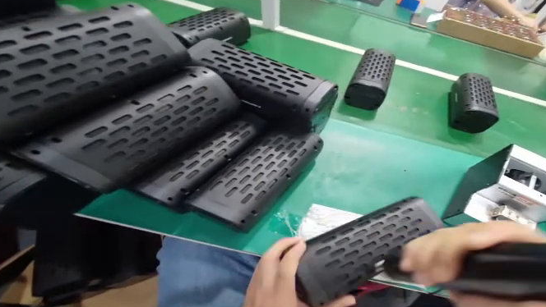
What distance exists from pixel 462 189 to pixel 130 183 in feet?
1.830

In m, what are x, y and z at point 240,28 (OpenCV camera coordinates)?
(-0.077, -0.442, 0.759)

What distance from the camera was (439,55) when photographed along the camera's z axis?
1156mm

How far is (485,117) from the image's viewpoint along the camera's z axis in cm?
52.2

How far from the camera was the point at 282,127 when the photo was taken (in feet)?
1.519

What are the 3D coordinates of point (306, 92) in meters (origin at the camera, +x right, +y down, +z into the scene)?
(0.049, -0.117, 0.378)

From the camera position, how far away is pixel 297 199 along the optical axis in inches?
18.85

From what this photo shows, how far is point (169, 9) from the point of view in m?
0.904

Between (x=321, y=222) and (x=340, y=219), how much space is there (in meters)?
0.033

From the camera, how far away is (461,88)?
23.55 inches

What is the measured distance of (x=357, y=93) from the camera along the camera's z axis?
0.585 metres

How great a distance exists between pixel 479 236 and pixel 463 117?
0.576 m

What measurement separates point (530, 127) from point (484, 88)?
235 millimetres

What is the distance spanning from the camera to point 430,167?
51.4cm

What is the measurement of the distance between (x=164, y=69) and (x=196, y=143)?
0.127m

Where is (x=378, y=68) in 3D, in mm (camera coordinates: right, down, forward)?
(256, -283, 602)

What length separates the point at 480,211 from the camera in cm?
35.0
